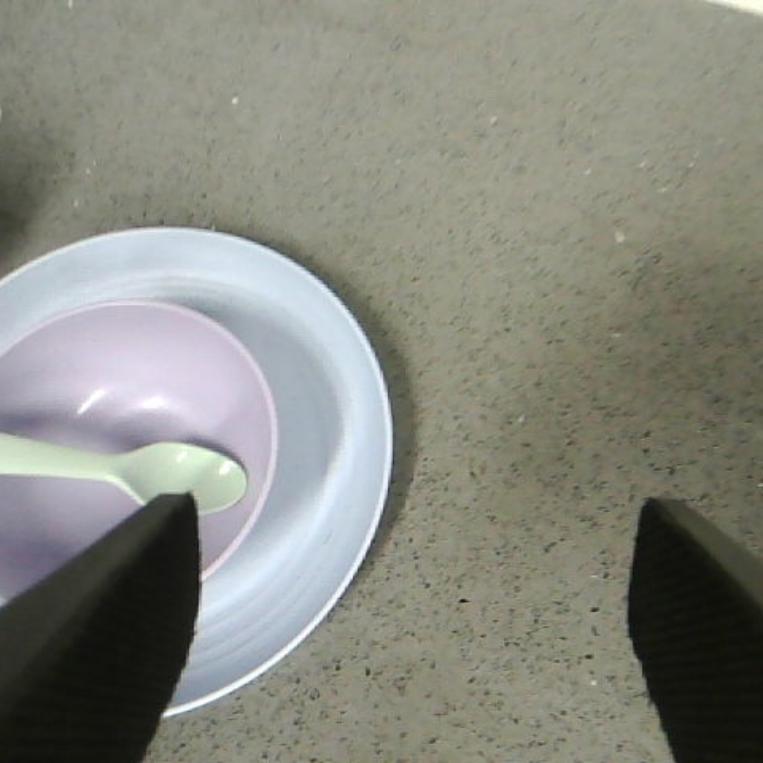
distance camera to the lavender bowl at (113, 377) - 36.9cm
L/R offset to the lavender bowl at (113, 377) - 14.2cm left
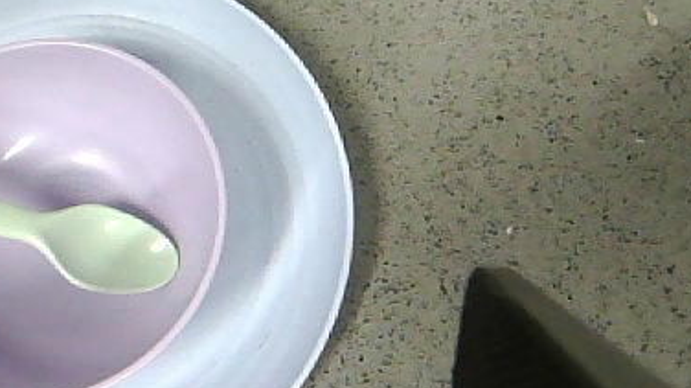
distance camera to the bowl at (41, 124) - 37.4cm
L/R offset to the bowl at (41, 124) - 6.9cm left
